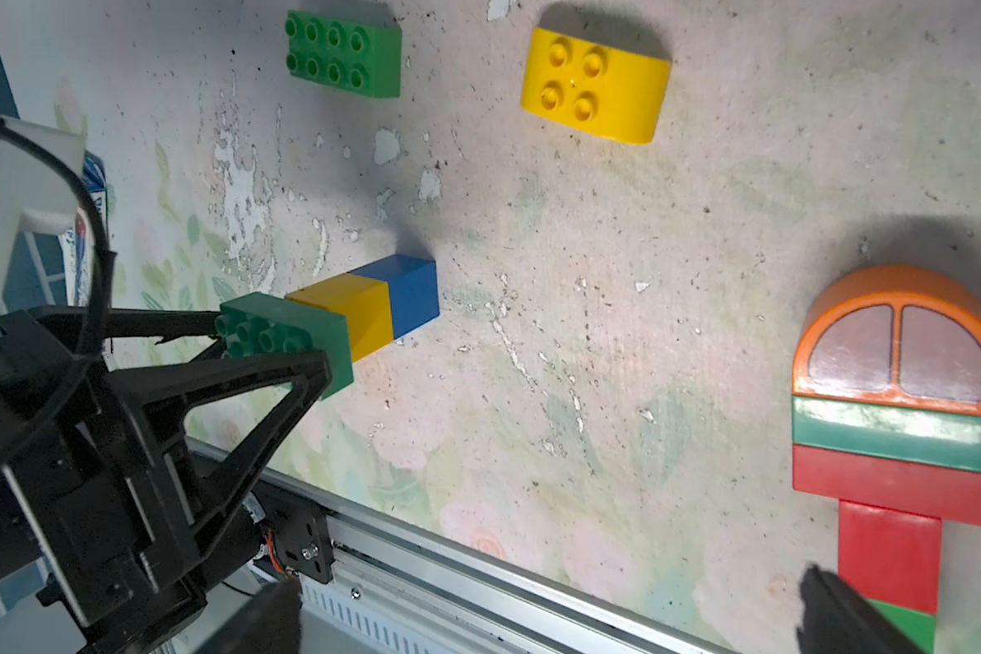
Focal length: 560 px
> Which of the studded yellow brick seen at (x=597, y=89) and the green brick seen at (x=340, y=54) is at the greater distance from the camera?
The green brick
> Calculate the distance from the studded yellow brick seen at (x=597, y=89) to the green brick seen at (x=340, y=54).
Around 0.145 m
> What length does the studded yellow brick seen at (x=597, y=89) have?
Around 0.057 m
